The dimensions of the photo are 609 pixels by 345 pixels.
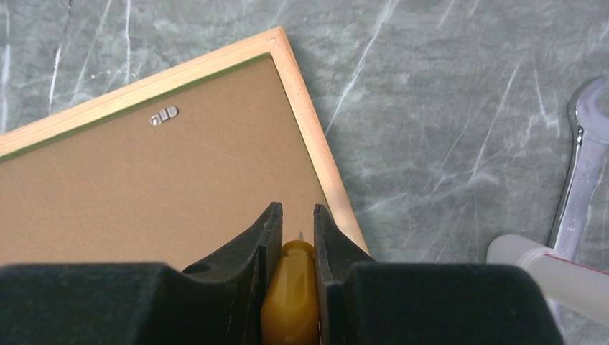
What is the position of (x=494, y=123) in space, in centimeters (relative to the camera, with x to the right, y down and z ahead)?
(14.4, -3.7, 24.2)

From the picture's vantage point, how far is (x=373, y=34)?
0.795 feet

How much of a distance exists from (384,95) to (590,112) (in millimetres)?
156

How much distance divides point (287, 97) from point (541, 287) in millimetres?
203

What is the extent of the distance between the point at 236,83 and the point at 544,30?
24.2 cm

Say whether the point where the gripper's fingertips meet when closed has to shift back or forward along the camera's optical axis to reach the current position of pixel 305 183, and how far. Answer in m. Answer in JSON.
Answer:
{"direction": "forward", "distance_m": 0.090}

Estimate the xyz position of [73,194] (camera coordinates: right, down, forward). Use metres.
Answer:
(-0.182, 0.018, 0.237)

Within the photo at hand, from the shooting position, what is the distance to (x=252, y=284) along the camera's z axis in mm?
70

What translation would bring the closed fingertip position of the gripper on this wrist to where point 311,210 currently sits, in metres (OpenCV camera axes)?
(0.007, 0.012, 0.090)

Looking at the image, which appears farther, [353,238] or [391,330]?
[353,238]

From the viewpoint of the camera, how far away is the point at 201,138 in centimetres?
23.5

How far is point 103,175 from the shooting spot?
0.236m

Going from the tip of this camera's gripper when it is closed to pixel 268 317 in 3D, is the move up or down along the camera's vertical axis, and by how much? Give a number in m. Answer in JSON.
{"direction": "down", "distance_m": 0.019}

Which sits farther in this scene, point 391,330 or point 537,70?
point 537,70

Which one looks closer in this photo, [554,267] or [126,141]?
[554,267]

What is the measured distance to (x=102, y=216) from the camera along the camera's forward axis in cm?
23.7

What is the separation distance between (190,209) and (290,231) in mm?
78

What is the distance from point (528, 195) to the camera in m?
0.243

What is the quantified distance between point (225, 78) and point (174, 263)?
0.482ft

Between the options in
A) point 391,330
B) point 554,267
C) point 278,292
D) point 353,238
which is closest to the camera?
point 391,330

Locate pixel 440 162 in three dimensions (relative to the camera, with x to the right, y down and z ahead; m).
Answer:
(0.102, -0.007, 0.244)

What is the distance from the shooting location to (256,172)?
23.7cm

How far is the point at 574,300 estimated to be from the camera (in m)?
0.161

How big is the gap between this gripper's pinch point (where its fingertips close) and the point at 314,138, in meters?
0.087

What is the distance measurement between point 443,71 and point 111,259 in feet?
0.990

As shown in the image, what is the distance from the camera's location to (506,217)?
0.243m

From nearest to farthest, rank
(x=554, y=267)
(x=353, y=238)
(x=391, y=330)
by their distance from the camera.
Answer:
(x=391, y=330) → (x=554, y=267) → (x=353, y=238)
